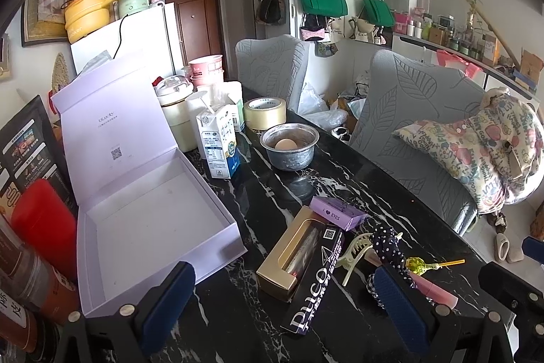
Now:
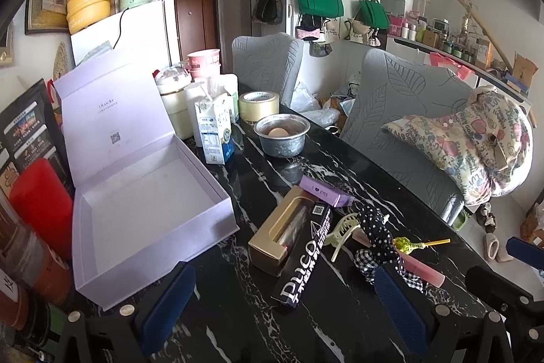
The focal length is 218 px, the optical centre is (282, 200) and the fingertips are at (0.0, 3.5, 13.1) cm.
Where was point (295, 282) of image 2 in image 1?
[305, 311]
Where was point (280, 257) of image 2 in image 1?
[289, 286]
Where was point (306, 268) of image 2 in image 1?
[316, 296]
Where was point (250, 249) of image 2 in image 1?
[259, 277]
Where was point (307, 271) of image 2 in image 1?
[317, 299]
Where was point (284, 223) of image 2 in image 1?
[293, 248]
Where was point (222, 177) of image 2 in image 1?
[228, 192]
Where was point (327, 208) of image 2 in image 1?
[339, 232]
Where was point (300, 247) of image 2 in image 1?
[310, 275]
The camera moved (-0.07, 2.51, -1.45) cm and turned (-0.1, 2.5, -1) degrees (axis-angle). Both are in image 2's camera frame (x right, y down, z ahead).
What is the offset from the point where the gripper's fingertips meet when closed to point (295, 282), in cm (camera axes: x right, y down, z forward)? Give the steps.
Match in image 1: (305, 311)
Lens distortion: too large to triangulate
Estimated depth ≈ 19.8 cm
Right of the camera ≈ 1.2 cm
Down from the camera ≈ 7.8 cm
Offset = (right, down, depth) - fingertips = (1.2, 7.8, 19.8) - (0.0, 3.5, 13.1) = (1.2, 4.3, 6.7) cm
Is that point where the fingertips would close? no
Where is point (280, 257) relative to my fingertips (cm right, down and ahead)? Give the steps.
Match in image 1: (289, 286)
Lens distortion: too large to triangulate
Estimated depth ≈ 20.5 cm
Right of the camera = (x - centre x) × depth / focal length = (280 - 282) × 20.5 / 218 = -0.2 cm
Down from the camera = (y - centre y) × depth / focal length = (257 - 200) × 20.5 / 218 = 5.4 cm
Offset = (right, down, depth) - fingertips = (-0.2, 5.4, 20.5) - (0.0, 3.5, 13.1) = (-0.2, 1.9, 7.4) cm
Is that point where the fingertips would close? no
